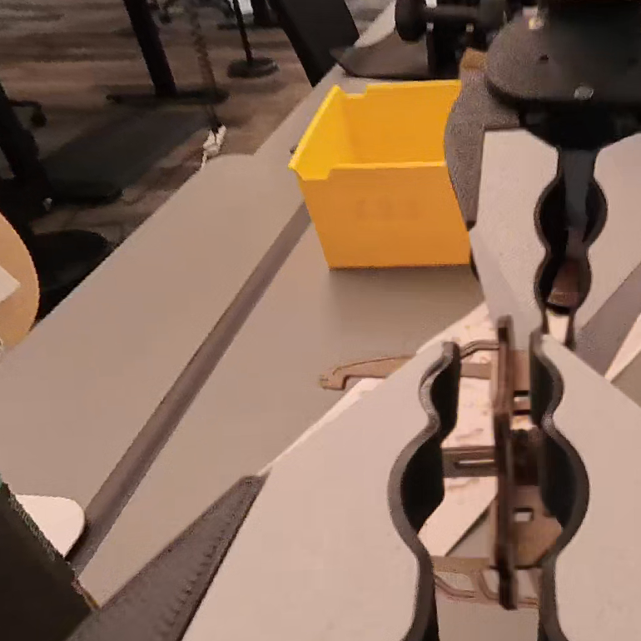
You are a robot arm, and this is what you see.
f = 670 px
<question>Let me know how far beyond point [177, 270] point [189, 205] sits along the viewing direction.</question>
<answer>around 122mm</answer>
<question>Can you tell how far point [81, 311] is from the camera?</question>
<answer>around 669mm</answer>
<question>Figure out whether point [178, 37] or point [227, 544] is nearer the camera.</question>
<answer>point [227, 544]</answer>
